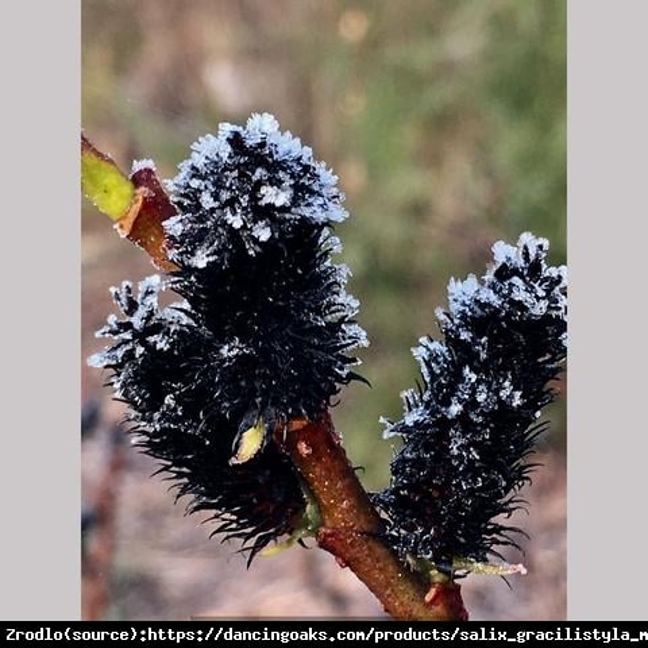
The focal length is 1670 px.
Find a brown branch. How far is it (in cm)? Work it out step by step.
Pixel: (305, 446)
Endpoints: (83, 138), (427, 620)
Apparent size = √((427 - 83)² + (620 - 138)²) = 592 px
Actual size ≈ 4.8 cm
Depth = focal length × actual size / apparent size = 1670 × 4.8 / 592 = 13.5 cm
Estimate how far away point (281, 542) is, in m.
0.139
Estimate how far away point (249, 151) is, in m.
0.123
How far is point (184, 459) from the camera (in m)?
0.135
